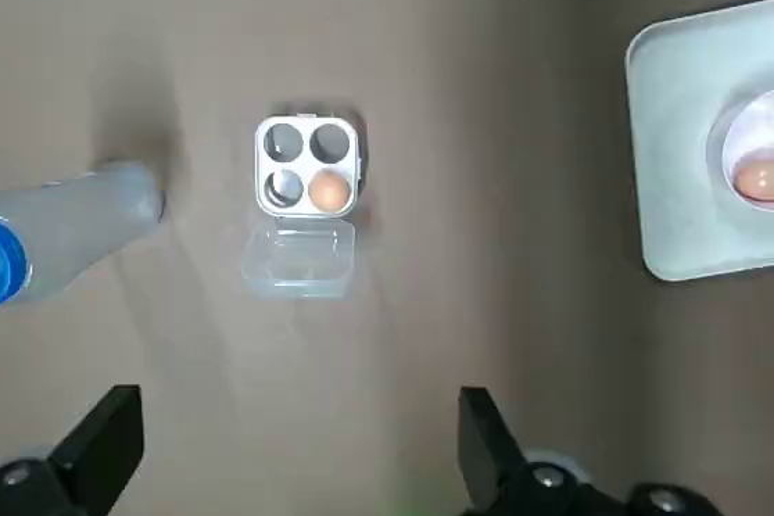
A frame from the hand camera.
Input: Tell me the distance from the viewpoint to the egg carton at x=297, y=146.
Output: About 55.8 cm from the camera.
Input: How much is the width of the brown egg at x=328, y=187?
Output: About 4.0 cm, judging by the image.
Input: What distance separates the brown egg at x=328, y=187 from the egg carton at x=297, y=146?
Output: Estimated: 5.8 cm.
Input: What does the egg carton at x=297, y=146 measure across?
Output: I'd put it at 10.7 cm.
